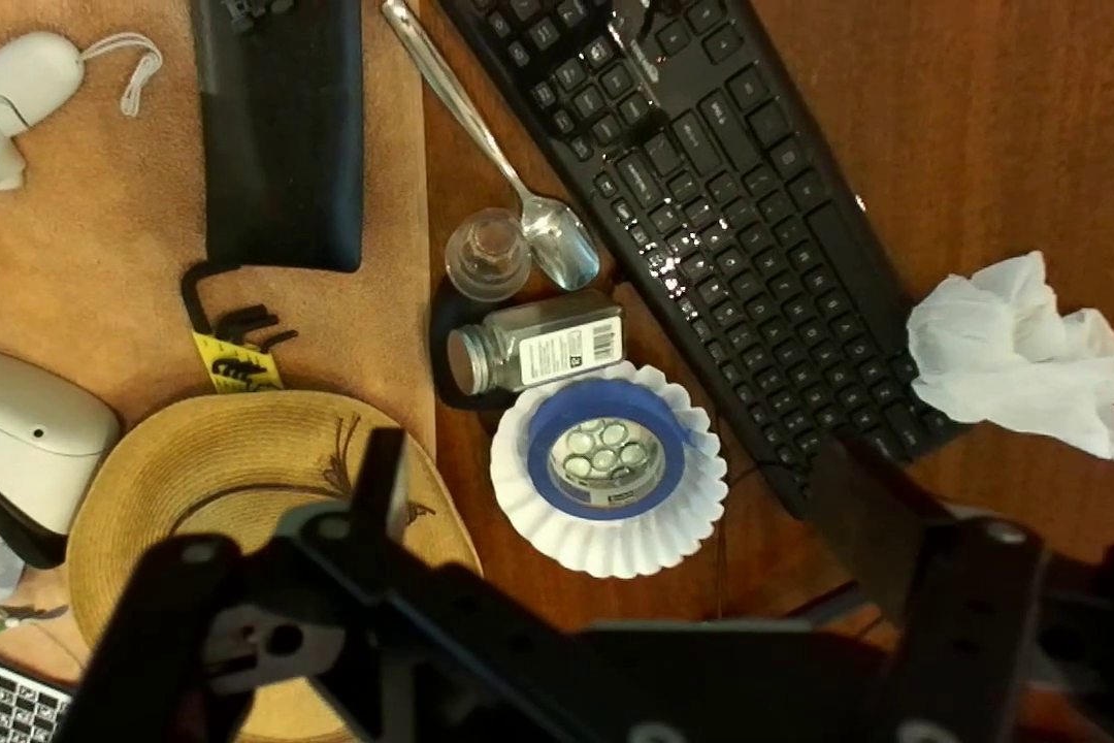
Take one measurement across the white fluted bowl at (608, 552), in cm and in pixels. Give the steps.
Actual size ≈ 16.0 cm
Opposite edges: (501, 508), (720, 444)
Size in the image = sqrt((720 - 501)^2 + (508 - 444)^2) = 228 px
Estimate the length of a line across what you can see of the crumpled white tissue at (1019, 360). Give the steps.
Actual size ≈ 10.4 cm
Opposite edges: (1003, 427), (1044, 263)
Size in the image = sqrt((1044 - 1003)^2 + (427 - 263)^2) = 169 px
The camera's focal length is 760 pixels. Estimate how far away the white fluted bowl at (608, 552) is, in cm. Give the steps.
Depth = focal length * actual size / size in the image = 760 * 16.0 / 228 = 53.3 cm
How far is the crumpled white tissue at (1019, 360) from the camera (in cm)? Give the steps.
Depth = focal length * actual size / size in the image = 760 * 10.4 / 169 = 46.8 cm
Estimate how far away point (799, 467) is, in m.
0.53
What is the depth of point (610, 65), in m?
0.43
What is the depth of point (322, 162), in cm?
46.8
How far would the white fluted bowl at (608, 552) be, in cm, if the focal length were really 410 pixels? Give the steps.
Depth = focal length * actual size / size in the image = 410 * 16.0 / 228 = 28.8 cm
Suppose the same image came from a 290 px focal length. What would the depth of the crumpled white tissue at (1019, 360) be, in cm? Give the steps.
Depth = focal length * actual size / size in the image = 290 * 10.4 / 169 = 17.8 cm
